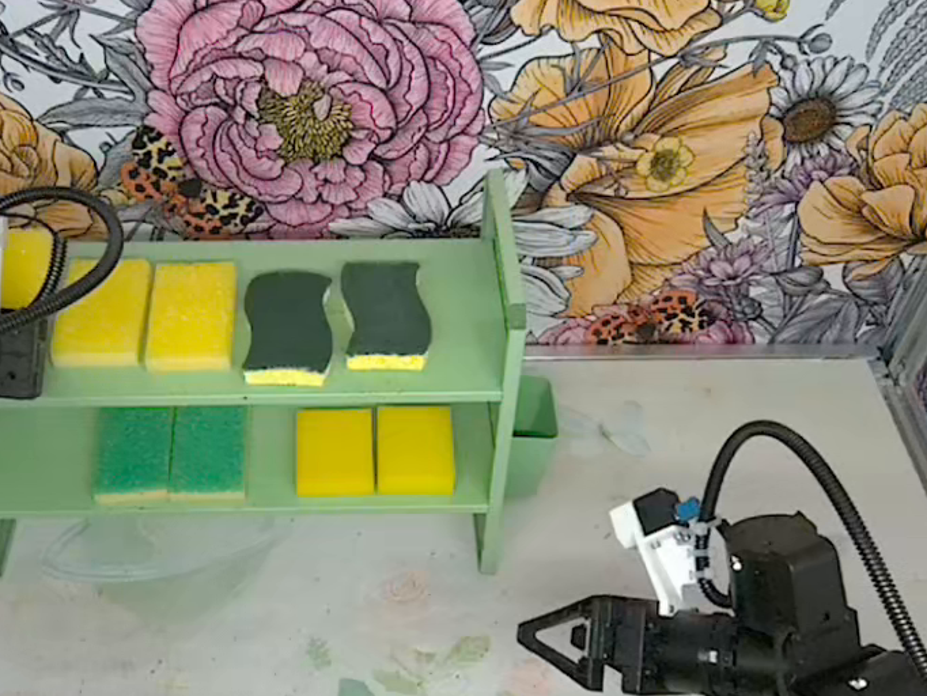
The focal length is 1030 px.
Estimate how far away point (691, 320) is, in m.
1.271
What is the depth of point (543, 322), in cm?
126.4
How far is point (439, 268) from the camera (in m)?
0.921
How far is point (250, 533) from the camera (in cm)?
107.6
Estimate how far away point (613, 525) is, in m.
0.772
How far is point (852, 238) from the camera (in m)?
1.168
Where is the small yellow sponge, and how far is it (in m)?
(333, 445), 0.960 m
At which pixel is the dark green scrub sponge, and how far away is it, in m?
(390, 333), 0.846 m
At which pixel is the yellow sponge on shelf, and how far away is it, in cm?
(415, 445), 96.2 cm
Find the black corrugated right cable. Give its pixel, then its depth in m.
(715, 507), 0.737 m
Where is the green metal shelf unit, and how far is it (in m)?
(197, 381), 0.834 m
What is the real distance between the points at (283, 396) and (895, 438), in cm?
75.7
